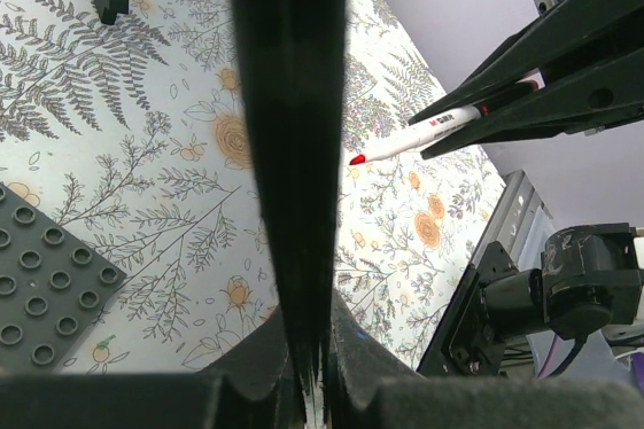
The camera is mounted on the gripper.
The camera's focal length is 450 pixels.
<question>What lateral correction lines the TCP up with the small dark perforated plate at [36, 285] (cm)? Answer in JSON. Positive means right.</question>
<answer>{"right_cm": -13.3}</answer>
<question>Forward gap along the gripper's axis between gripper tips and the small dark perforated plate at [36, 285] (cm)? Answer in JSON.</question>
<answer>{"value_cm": 3.7}</answer>
